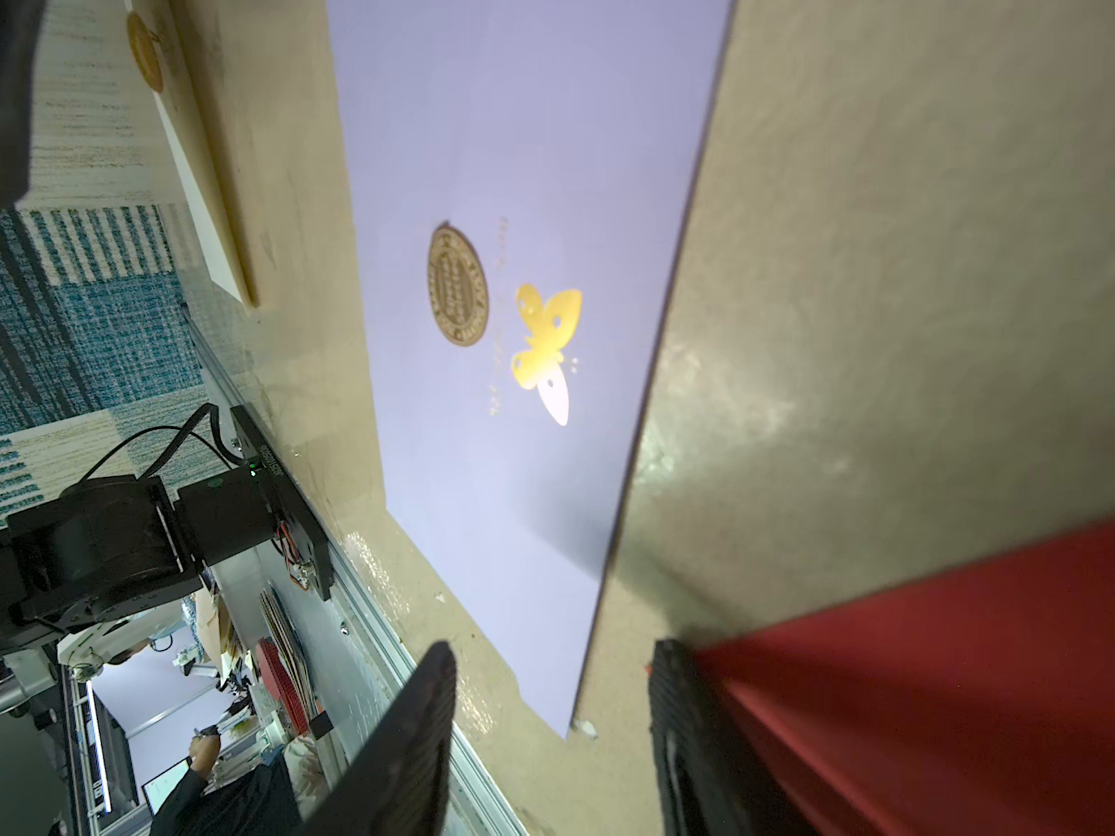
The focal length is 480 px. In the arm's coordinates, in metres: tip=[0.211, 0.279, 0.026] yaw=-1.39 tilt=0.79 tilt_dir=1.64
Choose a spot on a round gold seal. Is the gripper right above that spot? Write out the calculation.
Round gold seal: pixel (459, 297)
Spot straight below the gripper: (615, 624)
Error right in the image ≈ -0.049 m
Error up in the image ≈ 0.062 m
Image right, in the arm's axes = (cos(yaw), sin(yaw)) = (cos(-1.39), sin(-1.39)) = (0.180, -0.984)
Image up, in the arm's axes = (-sin(yaw), cos(yaw)) = (0.984, 0.180)
Move = error right × image right + error up × image up = -0.049 × (0.180, -0.984) + 0.062 × (0.984, 0.180) = (0.052, 0.059) m
Target = tip + move = (0.211, 0.279) + (0.052, 0.059) = (0.263, 0.338) m
Length of the move = √(0.052² + 0.059²) = 0.079 m
Lined up (within 0.02 m)? 0.079 ≥ 0.02, so no
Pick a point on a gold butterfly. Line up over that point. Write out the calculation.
Gold butterfly: pixel (553, 318)
Spot straight below the gripper: (615, 624)
Error right in the image ≈ -0.017 m
Error up in the image ≈ 0.062 m
Image right, in the arm's axes = (cos(yaw), sin(yaw)) = (cos(-1.39), sin(-1.39)) = (0.180, -0.984)
Image up, in the arm's axes = (-sin(yaw), cos(yaw)) = (0.984, 0.180)
Move = error right × image right + error up × image up = -0.017 × (0.180, -0.984) + 0.062 × (0.984, 0.180) = (0.058, 0.028) m
Target = tip + move = (0.211, 0.279) + (0.058, 0.028) = (0.269, 0.307) m
Length of the move = √(0.058² + 0.028²) = 0.064 m
Lined up already (within 0.02 m)? 0.064 ≥ 0.02, so no
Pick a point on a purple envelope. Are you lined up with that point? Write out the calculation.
Purple envelope: pixel (525, 105)
Spot straight below the gripper: (615, 624)
Error right in the image ≈ -0.021 m
Error up in the image ≈ 0.096 m
Image right, in the arm's axes = (cos(yaw), sin(yaw)) = (cos(-1.39), sin(-1.39)) = (0.180, -0.984)
Image up, in the arm's axes = (-sin(yaw), cos(yaw)) = (0.984, 0.180)
Move = error right × image right + error up × image up = -0.021 × (0.180, -0.984) + 0.096 × (0.984, 0.180) = (0.091, 0.038) m
Target = tip + move = (0.211, 0.279) + (0.091, 0.038) = (0.302, 0.317) m
Length of the move = √(0.091² + 0.038²) = 0.099 m
Lined up (within 0.02 m)? 0.099 ≥ 0.02, so no
